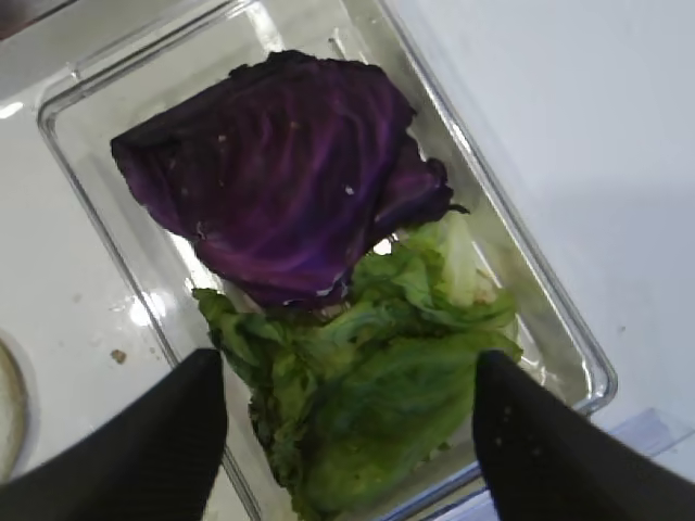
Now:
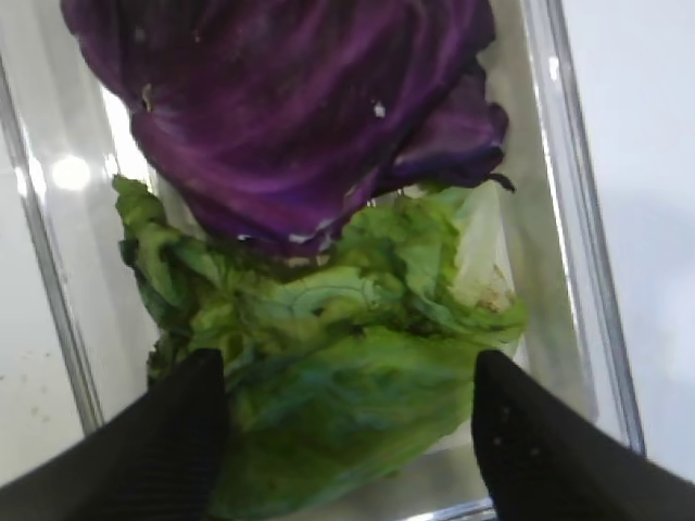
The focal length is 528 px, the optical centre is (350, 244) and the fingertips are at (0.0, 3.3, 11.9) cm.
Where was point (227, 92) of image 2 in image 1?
[250, 211]
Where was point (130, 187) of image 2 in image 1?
[205, 293]
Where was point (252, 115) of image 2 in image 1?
[269, 220]
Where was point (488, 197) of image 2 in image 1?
[455, 222]
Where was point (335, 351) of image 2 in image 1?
[372, 363]
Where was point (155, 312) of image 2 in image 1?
[245, 375]
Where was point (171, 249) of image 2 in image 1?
[242, 326]
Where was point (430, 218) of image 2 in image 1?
[410, 251]
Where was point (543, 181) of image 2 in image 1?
[486, 200]
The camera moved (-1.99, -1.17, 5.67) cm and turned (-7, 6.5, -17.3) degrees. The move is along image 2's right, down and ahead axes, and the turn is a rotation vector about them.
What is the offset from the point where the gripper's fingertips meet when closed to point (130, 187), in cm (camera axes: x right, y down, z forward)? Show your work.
Same point in image 1: (205, 293)
Lens distortion: small
Without the rotation = (205, 293) rotated by (7, -6.5, 17.3) degrees = (140, 174)
Disparity in y = 174 - 187 = -13 px
Pixels from centre = 174 - 244 = -70 px
Depth = (focal length * move down - pixels from centre * move ahead) / disparity = (528 * (-1.17) - (-70) * 5.67) / (-13) = (-617.76 - (-396.9)) / (-13) = -220.86 / (-13) = 17.0 cm
Right of the camera = (x - centre x) * depth / focal length = (130 - 350) * 17.0 / 528 = -7.1 cm
Down from the camera = (y - centre y) * depth / focal length = (187 - 244) * 17.0 / 528 = -1.8 cm
Offset = (right, down, depth) - fingertips = (-7.1, -1.8, 17.0) - (0.0, 3.3, 11.9) = (-7.1, -5.1, 5.1) cm
Between the fingers? no
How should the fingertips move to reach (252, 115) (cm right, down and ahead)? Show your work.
Same point in image 1: (269, 220)
Lens distortion: small
Without the rotation = (269, 220) rotated by (7, -6.5, 17.3) degrees = (227, 121)
Disparity in x = 227 - 252 = -25 px
Pixels from centre = 227 - 350 = -123 px
Depth = (focal length * move right - pixels from centre * move ahead) / disparity = (528 * (-1.99) - (-123) * 5.67) / (-25) = (-1050.72 - (-697.41)) / (-25) = -353.31 / (-25) = 14.1 cm
Right of the camera = (x - centre x) * depth / focal length = (252 - 350) * 14.1 / 528 = -2.6 cm
Down from the camera = (y - centre y) * depth / focal length = (115 - 244) * 14.1 / 528 = -3.4 cm
Offset = (right, down, depth) - fingertips = (-2.6, -3.4, 14.1) - (0.0, 3.3, 11.9) = (-2.6, -6.7, 2.2) cm
Between the fingers? no
